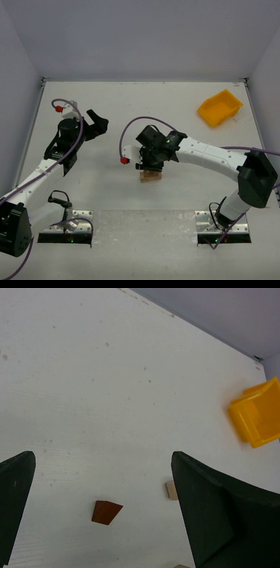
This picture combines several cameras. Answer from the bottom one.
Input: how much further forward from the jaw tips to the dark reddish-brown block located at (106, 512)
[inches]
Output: Approximately 1.9 in
